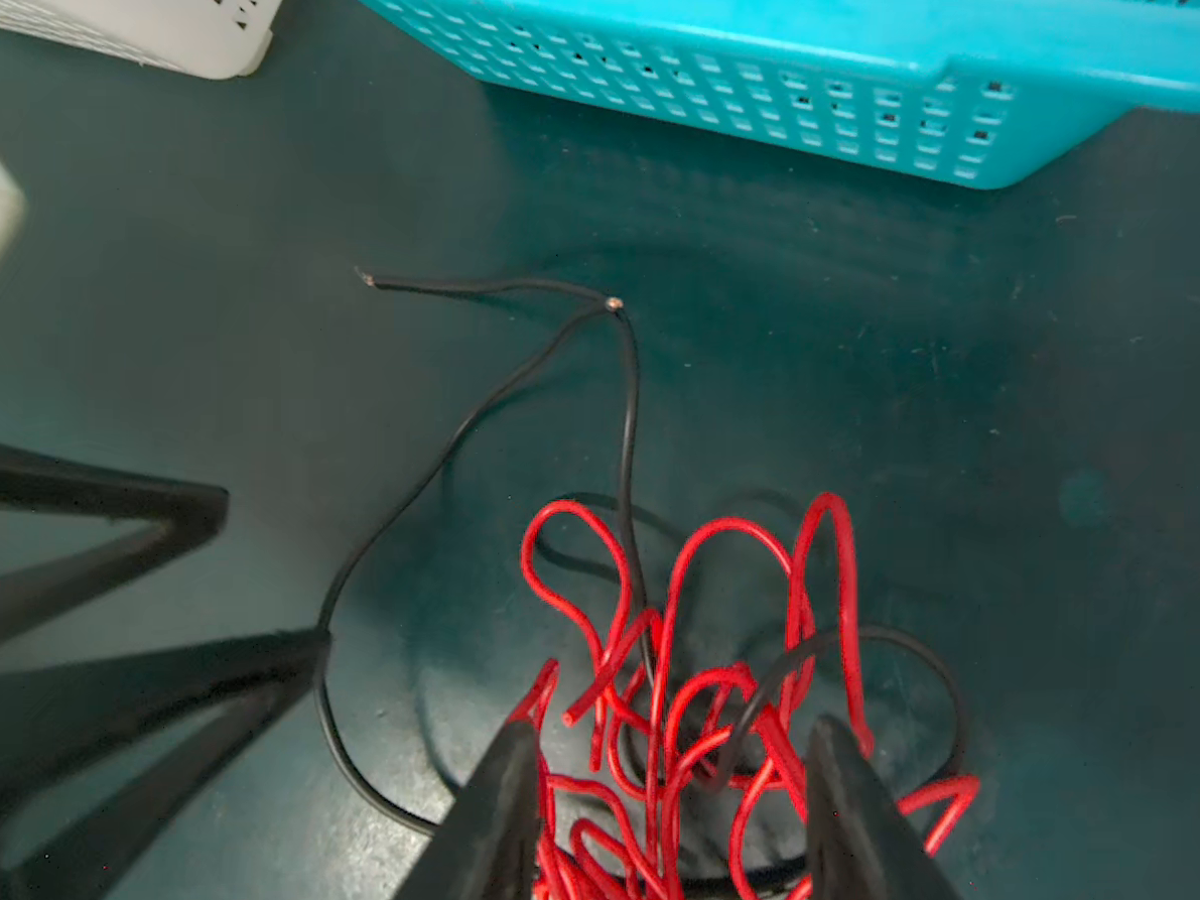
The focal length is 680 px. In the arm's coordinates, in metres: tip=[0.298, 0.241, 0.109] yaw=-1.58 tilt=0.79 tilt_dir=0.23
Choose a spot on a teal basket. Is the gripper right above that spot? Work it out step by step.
Teal basket: at (713, 1)
Where the gripper would land: (738, 681)
Gap right in the image ≈ 0.012 m, ignoring height (the point only appears left of the landing spot because of the viewpoint)
Gap up in the image ≈ 0.106 m
Image right, in the arm's axes = (cos(yaw), sin(yaw)) = (cos(-1.58), sin(-1.58)) = (-0.009, -1.000)
Image up, in the arm's axes = (-sin(yaw), cos(yaw)) = (1.000, -0.009)
Move = gap right × image right + gap up × image up = 0.012 × (-0.009, -1.000) + 0.106 × (1.000, -0.009) = (0.106, -0.013) m
Target = tip + move = (0.298, 0.241) + (0.106, -0.013) = (0.404, 0.228) m
Length of the move = √(0.106² + (-0.013)²) = 0.107 m
Lined up (within 0.02 m)? 0.107 ≥ 0.02, so no
